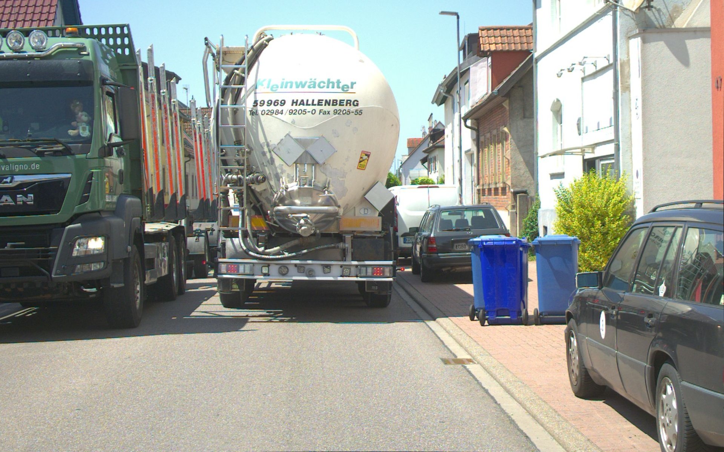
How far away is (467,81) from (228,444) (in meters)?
46.1

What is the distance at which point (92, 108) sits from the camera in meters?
16.1

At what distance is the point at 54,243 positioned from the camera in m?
15.2

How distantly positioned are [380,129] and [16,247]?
4722 millimetres

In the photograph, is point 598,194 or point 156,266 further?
point 598,194

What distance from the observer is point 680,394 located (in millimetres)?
6906

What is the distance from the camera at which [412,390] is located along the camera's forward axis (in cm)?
1048

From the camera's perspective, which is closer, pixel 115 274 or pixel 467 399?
pixel 467 399

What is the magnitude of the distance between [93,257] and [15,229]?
984 mm

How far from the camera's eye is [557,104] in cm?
2982

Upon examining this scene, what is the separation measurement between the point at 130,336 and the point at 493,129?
1240 inches

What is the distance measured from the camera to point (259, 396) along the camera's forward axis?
10087mm

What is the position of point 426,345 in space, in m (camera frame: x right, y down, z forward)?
(0.72, 1.33, 13.95)

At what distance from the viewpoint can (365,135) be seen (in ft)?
53.7

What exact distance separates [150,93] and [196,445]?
1009cm

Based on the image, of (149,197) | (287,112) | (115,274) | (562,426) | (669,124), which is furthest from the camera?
(669,124)

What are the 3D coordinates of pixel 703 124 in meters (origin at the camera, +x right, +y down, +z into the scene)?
(5.63, -1.59, 21.13)

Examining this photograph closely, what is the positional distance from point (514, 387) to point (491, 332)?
13.5ft

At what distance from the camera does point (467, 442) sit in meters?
8.22

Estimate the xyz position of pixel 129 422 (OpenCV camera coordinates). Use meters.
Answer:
(-1.59, 1.38, 8.91)

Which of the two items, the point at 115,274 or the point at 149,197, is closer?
the point at 115,274

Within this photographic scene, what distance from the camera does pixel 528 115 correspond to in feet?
119

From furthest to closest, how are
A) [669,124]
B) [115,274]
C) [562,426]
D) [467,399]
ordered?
[669,124] > [115,274] > [467,399] > [562,426]
